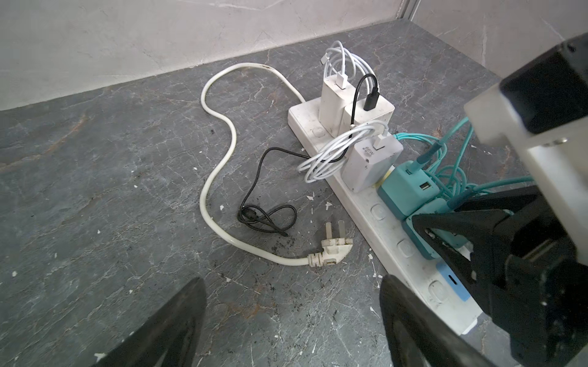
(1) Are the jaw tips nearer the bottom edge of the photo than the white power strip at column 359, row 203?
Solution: Yes
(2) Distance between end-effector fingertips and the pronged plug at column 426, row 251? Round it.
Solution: Approx. 16 cm
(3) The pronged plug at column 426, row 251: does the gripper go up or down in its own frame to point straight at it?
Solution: Down
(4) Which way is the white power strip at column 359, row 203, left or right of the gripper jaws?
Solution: Right
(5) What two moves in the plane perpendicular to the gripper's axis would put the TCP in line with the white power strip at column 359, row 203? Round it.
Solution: Right 8 cm; down 5 cm
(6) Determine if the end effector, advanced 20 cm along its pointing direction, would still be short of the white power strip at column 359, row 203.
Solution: No
